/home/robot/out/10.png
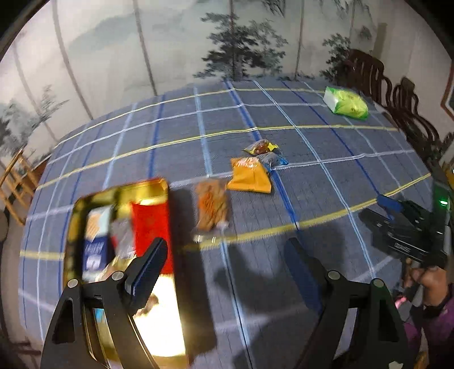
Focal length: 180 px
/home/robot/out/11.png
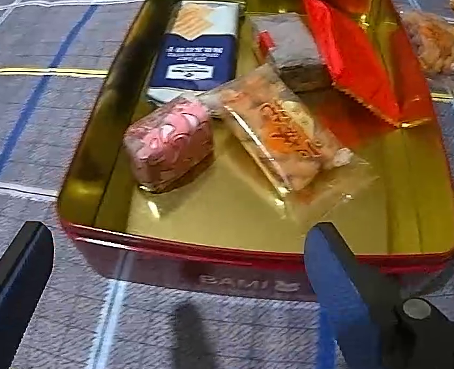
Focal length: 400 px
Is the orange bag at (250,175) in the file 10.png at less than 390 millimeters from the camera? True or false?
true
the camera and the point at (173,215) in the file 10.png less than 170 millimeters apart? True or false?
false
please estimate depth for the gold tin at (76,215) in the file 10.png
202 millimeters
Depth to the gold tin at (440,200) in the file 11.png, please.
170 millimeters
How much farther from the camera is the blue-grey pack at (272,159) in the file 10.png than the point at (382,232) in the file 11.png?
70 millimeters
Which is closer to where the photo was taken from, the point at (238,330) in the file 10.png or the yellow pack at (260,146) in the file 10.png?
the point at (238,330) in the file 10.png
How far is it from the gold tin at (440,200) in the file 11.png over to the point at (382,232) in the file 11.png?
41 millimeters
